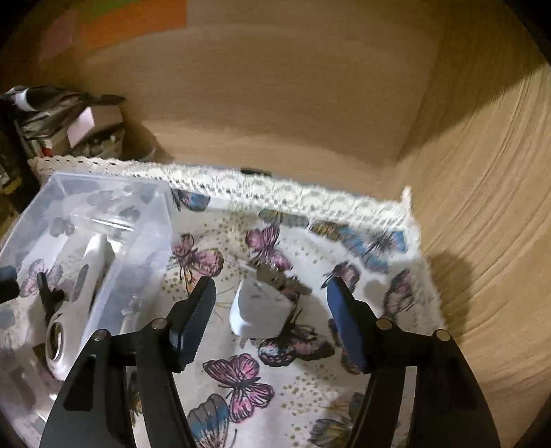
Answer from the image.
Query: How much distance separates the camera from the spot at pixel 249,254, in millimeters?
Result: 204 millimeters
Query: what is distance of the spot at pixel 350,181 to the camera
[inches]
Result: 12.4 inches
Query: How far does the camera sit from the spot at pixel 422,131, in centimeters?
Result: 20.7 centimeters
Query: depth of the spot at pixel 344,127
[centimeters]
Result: 25.8 centimeters
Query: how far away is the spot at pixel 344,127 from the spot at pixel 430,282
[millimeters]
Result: 214 millimeters
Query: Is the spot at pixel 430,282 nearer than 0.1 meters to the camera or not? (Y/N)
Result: N
